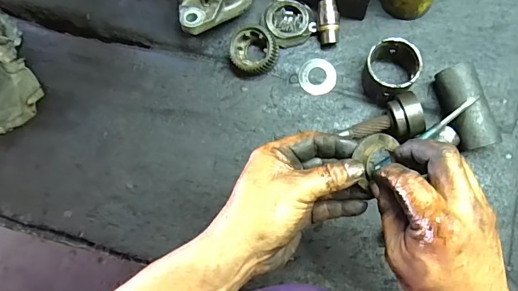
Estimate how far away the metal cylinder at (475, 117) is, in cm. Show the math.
Edges: (449, 66), (480, 148)
Real size ≈ 11.4 cm
Size in the image = sqrt((480 - 449)^2 + (148 - 66)^2) = 88 px
Focal length ≈ 390 px
Depth = focal length * real size / size in the image = 390 * 11.4 / 88 = 50.5 cm
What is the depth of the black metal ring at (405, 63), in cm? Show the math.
Edges: (383, 39), (383, 103)
Real size ≈ 8.5 cm
Size in the image = 103 - 39 = 64 px
Depth = focal length * real size / size in the image = 390 * 8.5 / 64 = 51.8 cm
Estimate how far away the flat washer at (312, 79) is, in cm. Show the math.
Edges: (298, 77), (337, 77)
Real size ≈ 5.4 cm
Size in the image = 337 - 298 = 39 px
Depth = focal length * real size / size in the image = 390 * 5.4 / 39 = 54.0 cm
